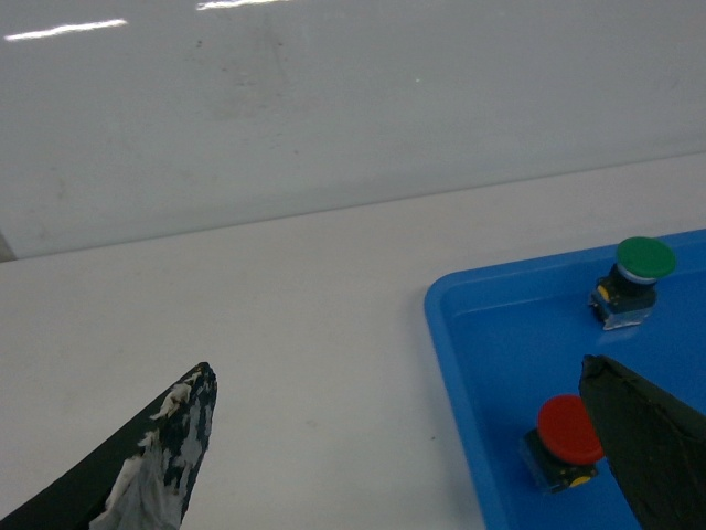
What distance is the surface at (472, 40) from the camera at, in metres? That's 0.437m.
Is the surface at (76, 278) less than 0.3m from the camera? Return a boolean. false
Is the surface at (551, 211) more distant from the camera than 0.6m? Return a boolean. false
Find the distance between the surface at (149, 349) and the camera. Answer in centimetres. Depth: 40.0cm.
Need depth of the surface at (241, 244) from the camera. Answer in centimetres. Depth: 47.7cm.
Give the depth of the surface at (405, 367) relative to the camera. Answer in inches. Maybe 14.0in.
